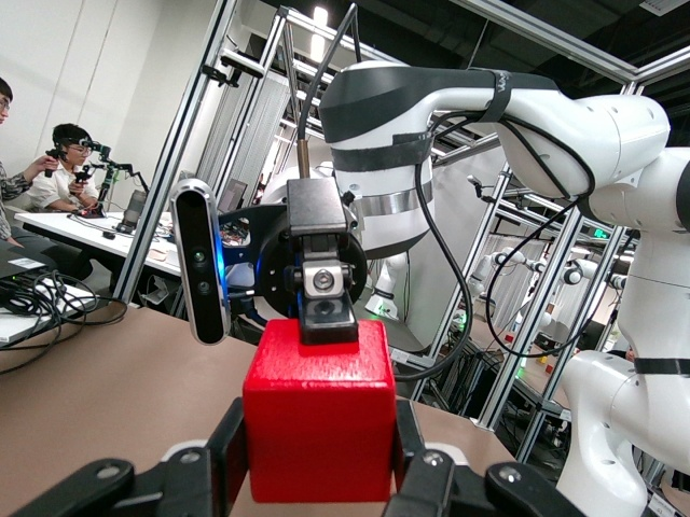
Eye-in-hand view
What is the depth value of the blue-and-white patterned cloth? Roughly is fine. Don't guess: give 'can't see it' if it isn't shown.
can't see it
